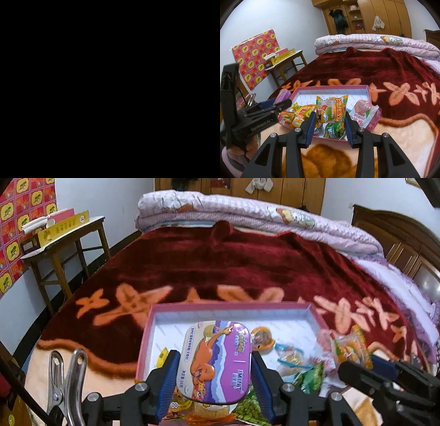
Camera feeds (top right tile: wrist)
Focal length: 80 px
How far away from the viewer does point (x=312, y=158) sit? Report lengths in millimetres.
157 millimetres.
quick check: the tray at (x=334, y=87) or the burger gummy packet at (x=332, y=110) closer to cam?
The burger gummy packet.
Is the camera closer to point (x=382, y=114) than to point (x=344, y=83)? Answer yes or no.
Yes.
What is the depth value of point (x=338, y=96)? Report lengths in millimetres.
287 millimetres.
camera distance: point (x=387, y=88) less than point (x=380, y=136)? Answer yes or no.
No.
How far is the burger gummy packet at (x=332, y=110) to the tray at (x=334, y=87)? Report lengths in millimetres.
184 millimetres.
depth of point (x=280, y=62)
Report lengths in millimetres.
973 millimetres.
